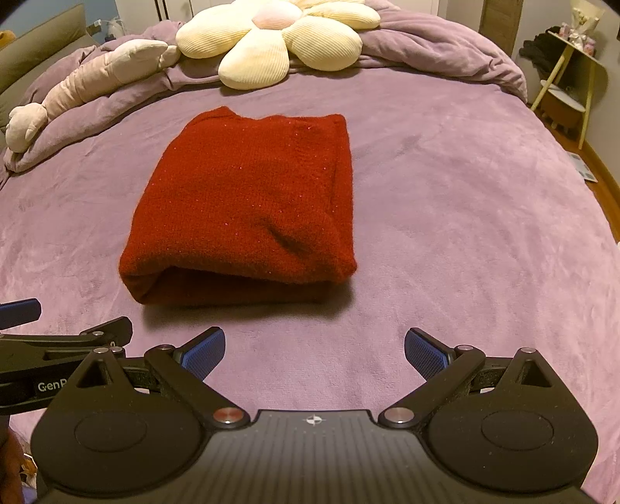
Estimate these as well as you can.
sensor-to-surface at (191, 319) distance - 10.4 inches.
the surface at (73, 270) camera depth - 12.3 inches.
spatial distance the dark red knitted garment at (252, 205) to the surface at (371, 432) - 8.2 inches.
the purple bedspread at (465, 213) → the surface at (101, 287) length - 18.3 inches.
